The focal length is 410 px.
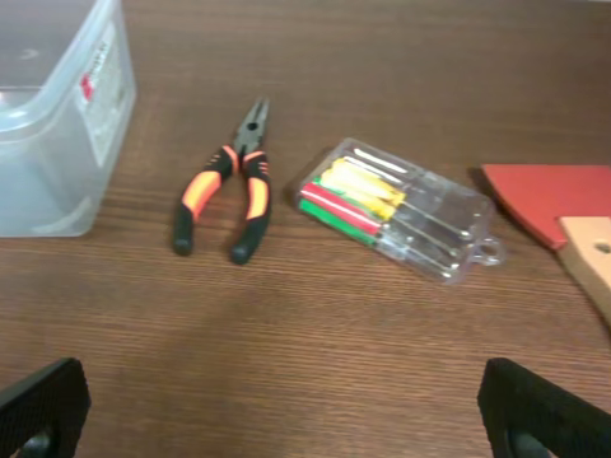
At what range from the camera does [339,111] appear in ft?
1.183

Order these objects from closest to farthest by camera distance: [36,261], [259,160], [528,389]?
[528,389] → [36,261] → [259,160]

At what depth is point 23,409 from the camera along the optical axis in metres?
0.070

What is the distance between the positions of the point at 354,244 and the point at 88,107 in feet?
0.595

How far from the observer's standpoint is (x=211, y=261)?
0.253 meters

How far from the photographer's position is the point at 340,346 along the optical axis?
227 mm

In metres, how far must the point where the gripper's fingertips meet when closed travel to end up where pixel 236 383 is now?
0.126

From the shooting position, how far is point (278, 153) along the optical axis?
32.1cm

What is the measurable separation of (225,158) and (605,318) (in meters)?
0.256

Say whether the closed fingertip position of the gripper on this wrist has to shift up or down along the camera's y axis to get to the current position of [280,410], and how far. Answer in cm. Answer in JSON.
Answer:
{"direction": "down", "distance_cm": 5.5}

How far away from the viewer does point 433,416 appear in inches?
8.21

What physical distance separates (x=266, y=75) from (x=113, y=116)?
0.159 meters

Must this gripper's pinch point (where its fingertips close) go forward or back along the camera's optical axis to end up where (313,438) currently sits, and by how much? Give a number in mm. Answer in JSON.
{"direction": "forward", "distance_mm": 102}

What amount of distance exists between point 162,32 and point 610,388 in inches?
18.59

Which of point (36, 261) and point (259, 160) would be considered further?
point (259, 160)

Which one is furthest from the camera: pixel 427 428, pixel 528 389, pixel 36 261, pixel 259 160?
pixel 259 160

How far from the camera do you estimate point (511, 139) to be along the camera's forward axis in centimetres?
35.5

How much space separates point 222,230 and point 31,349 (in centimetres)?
12.5

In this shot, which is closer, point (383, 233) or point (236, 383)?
point (236, 383)

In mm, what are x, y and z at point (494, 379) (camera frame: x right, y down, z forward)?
(40, 32, 91)

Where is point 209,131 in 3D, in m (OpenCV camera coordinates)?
(-0.078, -0.079, 0.330)

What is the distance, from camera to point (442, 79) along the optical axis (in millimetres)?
406

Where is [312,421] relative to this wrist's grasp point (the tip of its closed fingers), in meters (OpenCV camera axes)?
(0.010, 0.059, 0.106)

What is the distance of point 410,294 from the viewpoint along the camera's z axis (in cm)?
25.1

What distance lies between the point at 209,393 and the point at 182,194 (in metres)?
0.140

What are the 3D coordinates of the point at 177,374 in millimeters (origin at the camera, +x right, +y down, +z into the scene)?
(-66, 75, 209)

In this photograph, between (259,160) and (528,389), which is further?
(259,160)
